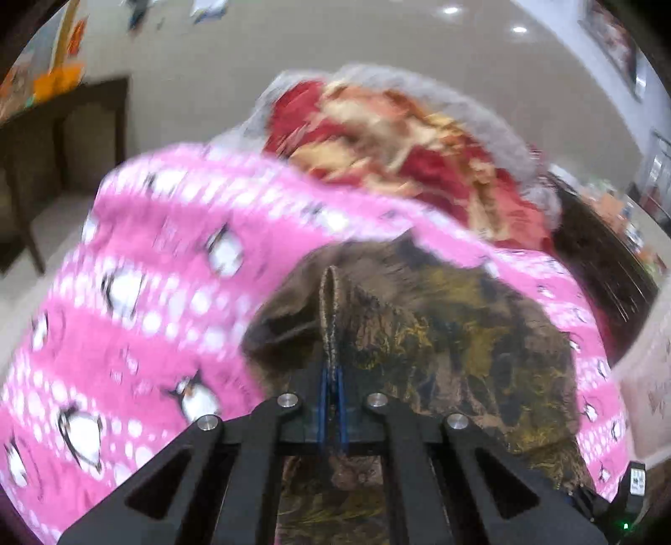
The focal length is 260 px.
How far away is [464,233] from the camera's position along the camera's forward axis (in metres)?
0.425

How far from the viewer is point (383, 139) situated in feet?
1.798

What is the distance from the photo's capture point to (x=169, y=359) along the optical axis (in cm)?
17.0

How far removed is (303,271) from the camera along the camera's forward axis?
0.664 feet

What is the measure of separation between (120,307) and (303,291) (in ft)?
0.564

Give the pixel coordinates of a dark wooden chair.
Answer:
(63, 159)

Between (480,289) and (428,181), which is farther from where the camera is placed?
(428,181)

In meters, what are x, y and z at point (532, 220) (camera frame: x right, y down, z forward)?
(0.736, -0.215, 0.716)

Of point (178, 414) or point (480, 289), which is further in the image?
point (480, 289)

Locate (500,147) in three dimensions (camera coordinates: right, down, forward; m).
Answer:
(0.630, -0.492, 0.717)

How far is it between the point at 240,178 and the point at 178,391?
0.737 ft

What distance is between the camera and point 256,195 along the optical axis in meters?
0.240

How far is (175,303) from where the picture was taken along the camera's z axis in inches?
7.74

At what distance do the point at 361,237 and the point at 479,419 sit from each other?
0.200 m

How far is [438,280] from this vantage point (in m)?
0.254

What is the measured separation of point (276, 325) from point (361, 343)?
7.0 cm

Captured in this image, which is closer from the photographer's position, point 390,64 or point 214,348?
point 214,348

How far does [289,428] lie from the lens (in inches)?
2.63
